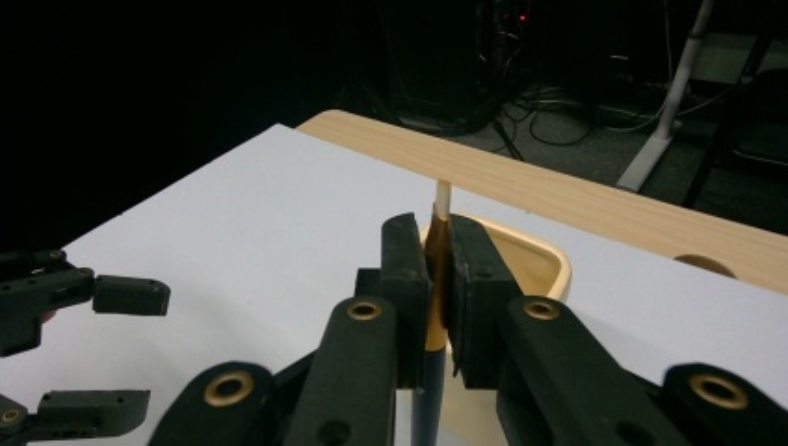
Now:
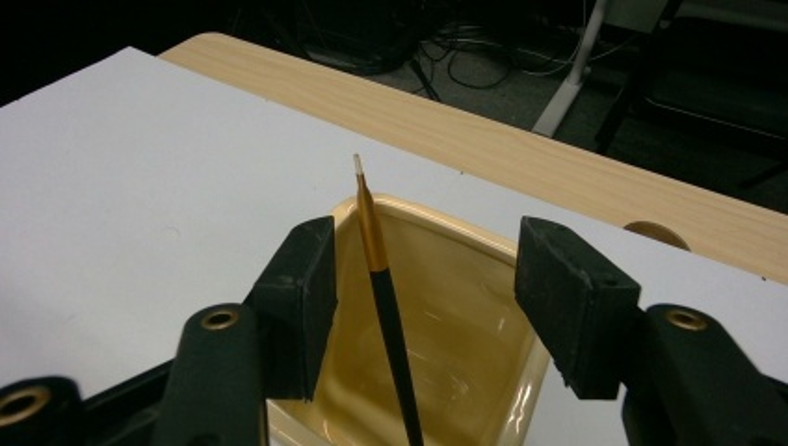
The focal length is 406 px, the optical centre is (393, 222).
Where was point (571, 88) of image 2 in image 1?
[659, 142]
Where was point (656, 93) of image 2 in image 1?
[744, 145]
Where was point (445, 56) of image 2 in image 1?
[527, 116]
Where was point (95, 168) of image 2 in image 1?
[258, 207]
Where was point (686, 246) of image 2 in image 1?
[733, 275]
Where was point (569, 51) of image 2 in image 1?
[656, 106]
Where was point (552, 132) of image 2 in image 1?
[639, 186]
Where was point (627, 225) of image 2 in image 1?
[677, 257]
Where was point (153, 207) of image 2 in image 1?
[297, 234]
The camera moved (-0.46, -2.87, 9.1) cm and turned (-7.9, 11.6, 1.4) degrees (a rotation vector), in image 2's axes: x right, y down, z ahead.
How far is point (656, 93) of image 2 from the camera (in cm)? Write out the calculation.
In image 1: (744, 145)
Lens distortion: small
Without the rotation = (744, 145) rotated by (7.9, -11.6, -1.4) degrees = (627, 93)
Parallax in x = 627 - 656 = -29 px
Pixels from centre = 627 - 393 = 234 px
Depth = (focal length * move right - pixels from centre * move ahead) / parallax = (406 * (-0.46) - 234 * 9.1) / (-29) = (-186.76 - 2129.4) / (-29) = -2316.16 / (-29) = 79.9 cm
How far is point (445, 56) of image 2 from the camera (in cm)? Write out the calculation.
In image 1: (527, 116)
Lens distortion: small
Without the rotation = (527, 116) rotated by (7.9, -11.6, -1.4) degrees = (441, 57)
Parallax in x = 441 - 445 = -4 px, too small to triangulate
Depth: about 170.5 cm
